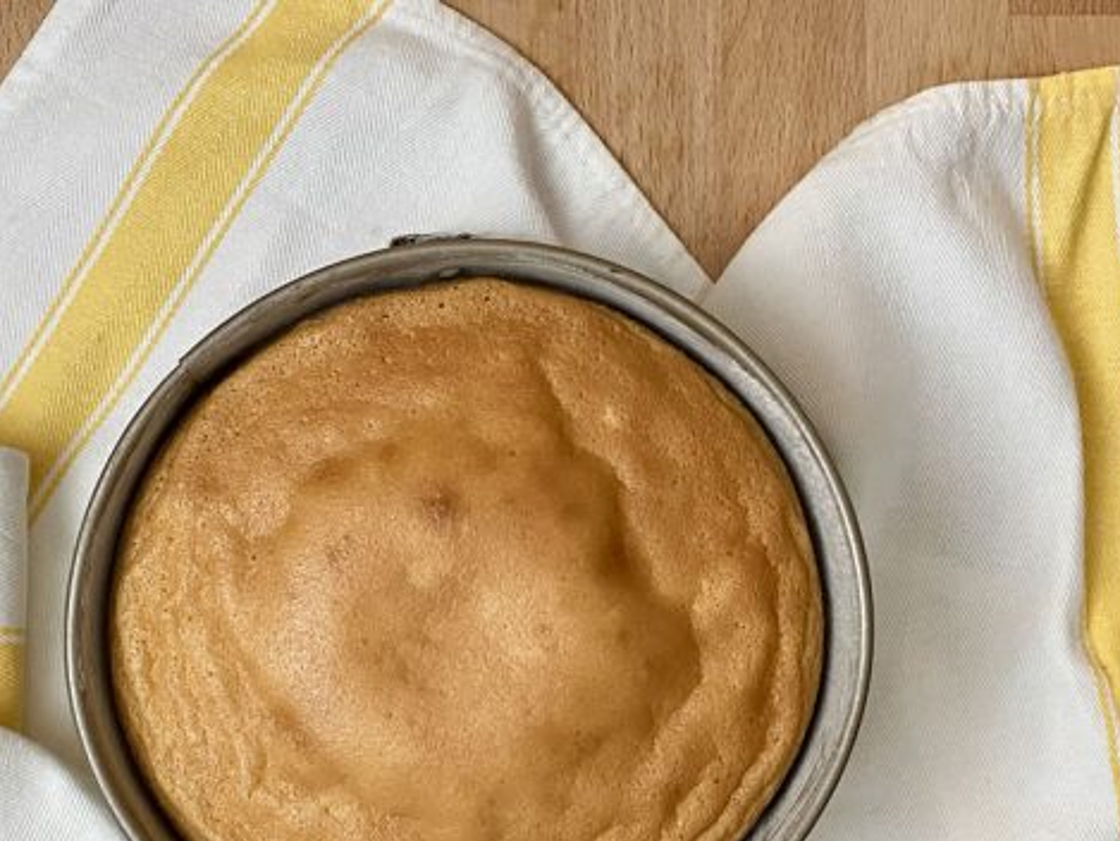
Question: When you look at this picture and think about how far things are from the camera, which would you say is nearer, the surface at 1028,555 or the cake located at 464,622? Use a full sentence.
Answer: From the camera's viewpoint, the closer of the surface at 1028,555 and the cake located at 464,622 is the cake located at 464,622.

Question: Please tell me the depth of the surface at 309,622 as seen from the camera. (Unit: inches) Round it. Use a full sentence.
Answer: Seen from the camera, the surface at 309,622 lies at a depth of 29 in.

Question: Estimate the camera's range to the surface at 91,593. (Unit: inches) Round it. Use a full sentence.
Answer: The camera is separated from the surface at 91,593 by 32 in.

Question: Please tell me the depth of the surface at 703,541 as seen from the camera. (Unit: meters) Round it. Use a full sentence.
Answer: Relative to the camera, the surface at 703,541 sits at a depth of 0.75 m.

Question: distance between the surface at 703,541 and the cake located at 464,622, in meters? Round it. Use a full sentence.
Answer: The segment joining the surface at 703,541 and the cake located at 464,622 has a length of 0.08 m.

